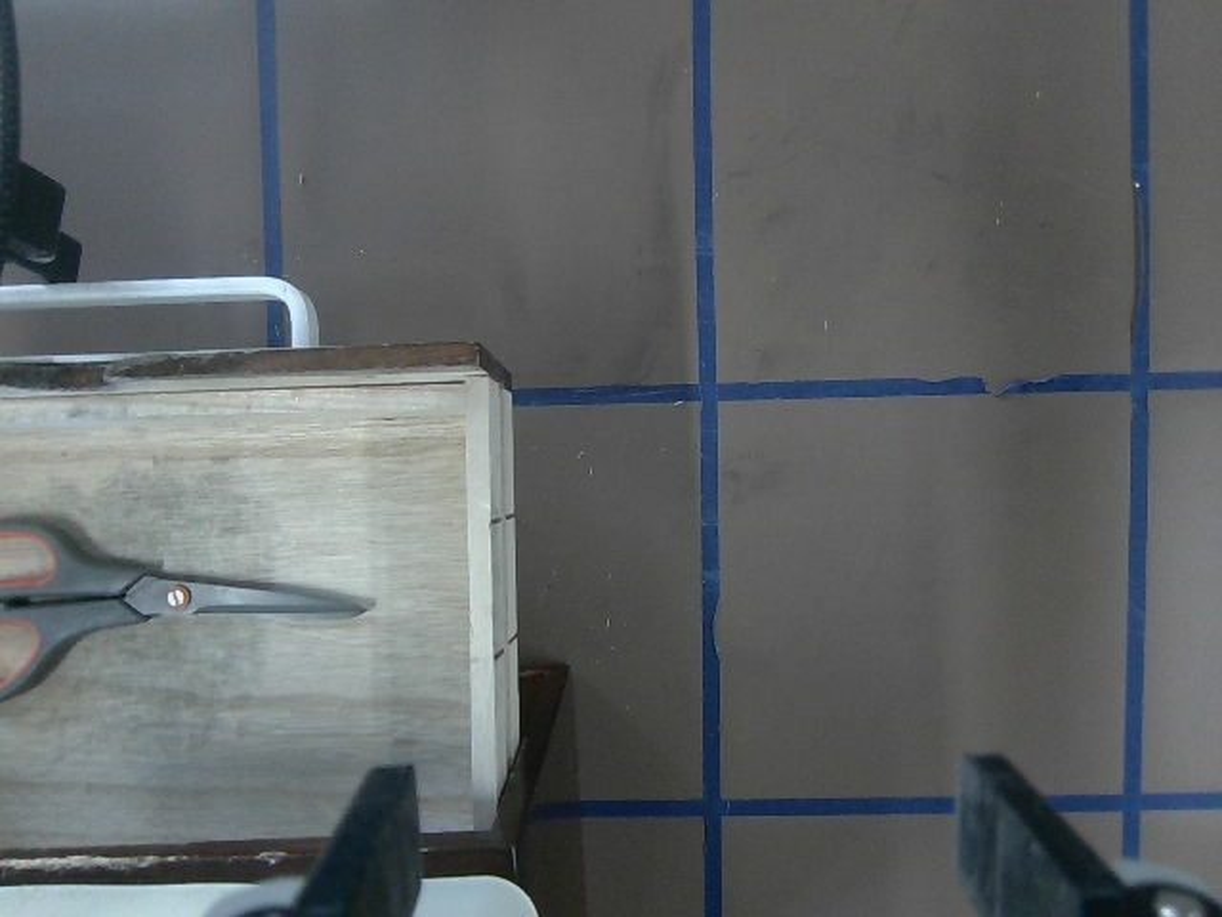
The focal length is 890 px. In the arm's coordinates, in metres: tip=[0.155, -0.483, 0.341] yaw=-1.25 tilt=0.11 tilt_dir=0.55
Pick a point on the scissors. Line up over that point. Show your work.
Scissors: pixel (65, 593)
Where the gripper would land: (659, 567)
Offset right in the picture ≈ -0.257 m
Offset up in the picture ≈ 0.009 m, ignoring height (the point only appears below the landing spot because of the viewpoint)
Picture right, in the arm's axes = (cos(yaw), sin(yaw)) = (cos(-1.25), sin(-1.25)) = (0.315, -0.949)
Picture up, in the arm's axes = (-sin(yaw), cos(yaw)) = (0.949, 0.315)
Move = offset right × picture right + offset up × picture up = -0.257 × (0.315, -0.949) + 0.009 × (0.949, 0.315) = (-0.072, 0.247) m
Target = tip + move = (0.155, -0.483) + (-0.072, 0.247) = (0.083, -0.236) m
Length of the move = √((-0.072)² + 0.247²) = 0.257 m
Already lined up (within 0.02 m)? 0.257 ≥ 0.02, so no
